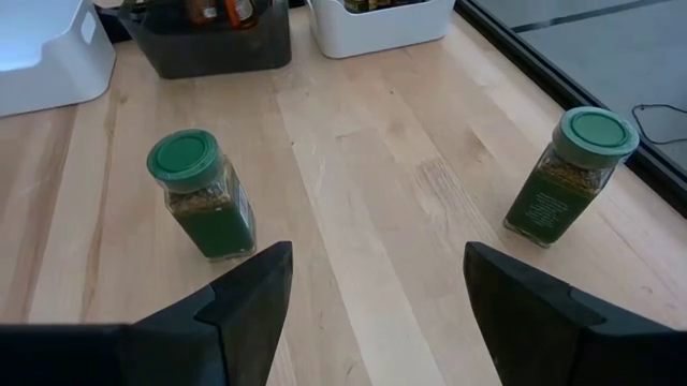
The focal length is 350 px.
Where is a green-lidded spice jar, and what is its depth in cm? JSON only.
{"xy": [595, 140], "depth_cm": 20.9}
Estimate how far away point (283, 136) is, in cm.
37.7
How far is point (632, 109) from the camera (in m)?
1.589
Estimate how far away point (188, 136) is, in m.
0.227
